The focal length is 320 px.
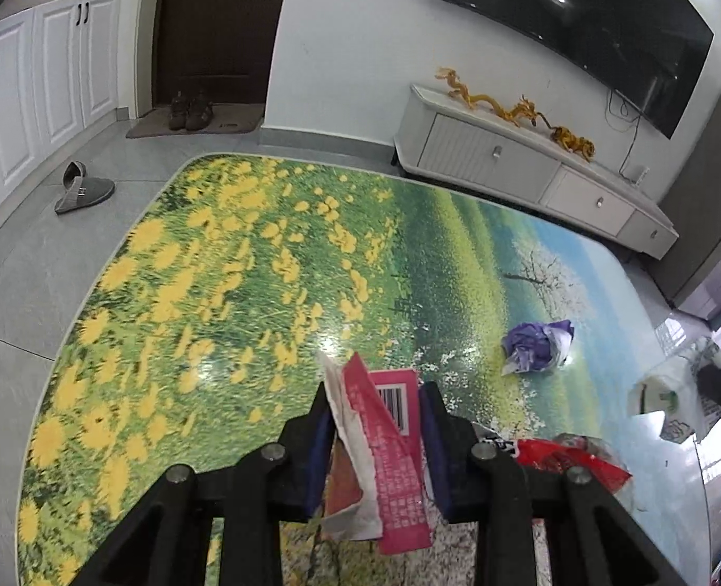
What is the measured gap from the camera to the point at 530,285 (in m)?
0.274

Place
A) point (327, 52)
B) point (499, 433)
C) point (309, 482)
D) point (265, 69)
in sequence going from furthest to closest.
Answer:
point (265, 69) → point (327, 52) → point (499, 433) → point (309, 482)

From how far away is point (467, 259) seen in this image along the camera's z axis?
0.910ft

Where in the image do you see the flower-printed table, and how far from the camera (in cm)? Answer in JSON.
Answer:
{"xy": [174, 320], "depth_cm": 17.9}

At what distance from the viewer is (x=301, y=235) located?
253 mm

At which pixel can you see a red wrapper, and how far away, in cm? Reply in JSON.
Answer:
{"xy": [568, 460], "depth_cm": 11.9}

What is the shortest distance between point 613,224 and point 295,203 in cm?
172.1

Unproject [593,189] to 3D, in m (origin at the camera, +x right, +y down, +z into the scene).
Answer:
(1.061, -0.493, 1.147)

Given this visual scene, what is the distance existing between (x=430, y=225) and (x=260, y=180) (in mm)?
172

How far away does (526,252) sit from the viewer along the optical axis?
31.0cm

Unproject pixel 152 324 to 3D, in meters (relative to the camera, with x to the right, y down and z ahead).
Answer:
(-0.133, 0.019, 0.173)

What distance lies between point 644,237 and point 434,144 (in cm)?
139.4

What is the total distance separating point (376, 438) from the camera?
0.321 ft

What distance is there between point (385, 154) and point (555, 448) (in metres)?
1.444

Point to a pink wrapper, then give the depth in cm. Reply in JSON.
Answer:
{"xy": [394, 457], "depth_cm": 9.3}

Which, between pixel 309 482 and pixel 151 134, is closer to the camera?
pixel 309 482

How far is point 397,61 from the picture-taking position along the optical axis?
3.481 ft

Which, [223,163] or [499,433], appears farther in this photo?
[223,163]

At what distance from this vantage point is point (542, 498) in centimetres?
5.9

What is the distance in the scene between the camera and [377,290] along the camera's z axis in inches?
9.04

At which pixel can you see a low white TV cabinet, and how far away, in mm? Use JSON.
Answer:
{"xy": [515, 162], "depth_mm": 1095}

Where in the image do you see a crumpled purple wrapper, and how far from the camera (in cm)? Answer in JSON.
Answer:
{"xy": [539, 346], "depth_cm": 18.9}

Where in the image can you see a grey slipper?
(84, 189)
